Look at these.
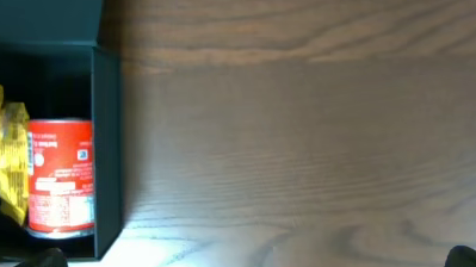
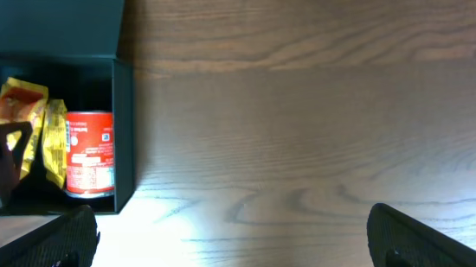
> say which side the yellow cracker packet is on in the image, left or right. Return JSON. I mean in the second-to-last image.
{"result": "left"}
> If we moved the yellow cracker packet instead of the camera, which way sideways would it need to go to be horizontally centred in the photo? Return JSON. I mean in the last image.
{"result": "right"}
